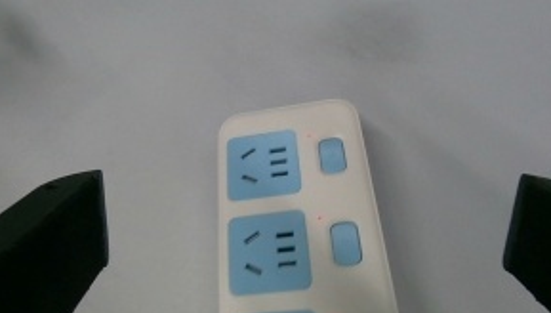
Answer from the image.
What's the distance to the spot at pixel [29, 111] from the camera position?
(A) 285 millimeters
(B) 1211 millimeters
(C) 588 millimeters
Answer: A
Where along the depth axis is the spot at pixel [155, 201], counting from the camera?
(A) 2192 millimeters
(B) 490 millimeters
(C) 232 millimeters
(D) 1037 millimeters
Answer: C
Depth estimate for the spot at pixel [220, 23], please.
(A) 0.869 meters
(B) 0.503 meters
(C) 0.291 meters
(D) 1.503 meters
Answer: C
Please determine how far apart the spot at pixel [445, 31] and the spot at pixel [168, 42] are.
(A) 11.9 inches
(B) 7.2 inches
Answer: B
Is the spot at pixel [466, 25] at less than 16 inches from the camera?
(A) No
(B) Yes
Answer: B
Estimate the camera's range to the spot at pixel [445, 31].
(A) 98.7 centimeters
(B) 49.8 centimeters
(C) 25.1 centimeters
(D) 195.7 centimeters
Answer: C
